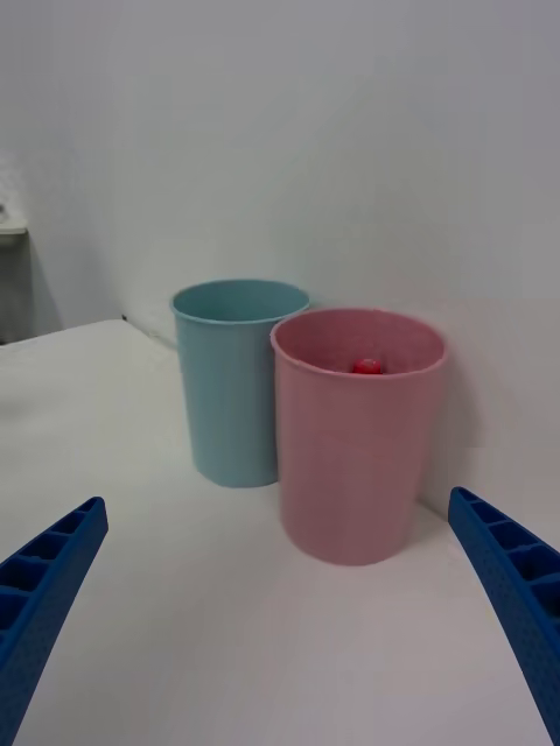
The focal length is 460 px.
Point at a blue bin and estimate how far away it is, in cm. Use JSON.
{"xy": [226, 361], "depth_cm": 48.6}
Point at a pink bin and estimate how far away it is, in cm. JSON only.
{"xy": [350, 467], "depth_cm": 40.9}
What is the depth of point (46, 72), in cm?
102.5
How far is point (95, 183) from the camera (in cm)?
100.6
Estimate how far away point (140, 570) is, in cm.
46.0
